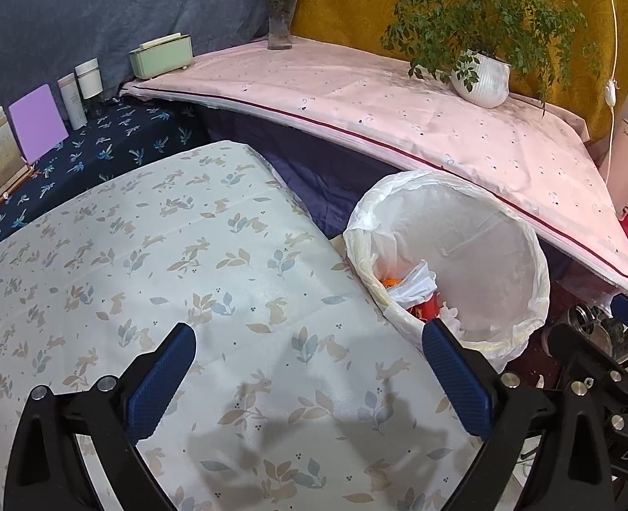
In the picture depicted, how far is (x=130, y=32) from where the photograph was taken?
56.2cm

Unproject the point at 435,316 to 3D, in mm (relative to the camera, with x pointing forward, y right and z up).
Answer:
(420, 195, -100)

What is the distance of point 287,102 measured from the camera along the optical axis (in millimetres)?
438

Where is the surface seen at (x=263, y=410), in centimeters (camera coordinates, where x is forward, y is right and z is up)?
(18.3, -3.6, -11.4)

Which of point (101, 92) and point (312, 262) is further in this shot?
point (101, 92)

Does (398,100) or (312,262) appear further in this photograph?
(398,100)

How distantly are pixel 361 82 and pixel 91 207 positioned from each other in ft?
1.988

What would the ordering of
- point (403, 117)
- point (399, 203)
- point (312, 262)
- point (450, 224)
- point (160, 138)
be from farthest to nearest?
point (160, 138) → point (403, 117) → point (450, 224) → point (399, 203) → point (312, 262)

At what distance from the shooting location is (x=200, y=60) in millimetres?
745

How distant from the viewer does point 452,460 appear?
152 mm

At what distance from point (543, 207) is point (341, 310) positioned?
1.071 ft

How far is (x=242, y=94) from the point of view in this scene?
47.0 cm

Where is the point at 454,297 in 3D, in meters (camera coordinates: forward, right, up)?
(0.443, 0.243, -0.074)

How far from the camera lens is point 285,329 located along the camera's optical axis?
0.224m

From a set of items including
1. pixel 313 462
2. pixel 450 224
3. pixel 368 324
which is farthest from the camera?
pixel 450 224

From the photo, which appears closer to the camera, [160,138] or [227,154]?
[227,154]

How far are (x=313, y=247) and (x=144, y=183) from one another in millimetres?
273

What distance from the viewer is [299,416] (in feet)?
0.596

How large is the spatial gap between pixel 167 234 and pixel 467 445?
35.5 cm

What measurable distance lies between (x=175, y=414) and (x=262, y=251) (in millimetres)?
172

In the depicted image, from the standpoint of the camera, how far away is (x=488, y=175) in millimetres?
329

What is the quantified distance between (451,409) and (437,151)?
12.78 inches

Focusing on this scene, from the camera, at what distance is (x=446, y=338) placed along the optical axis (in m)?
0.094
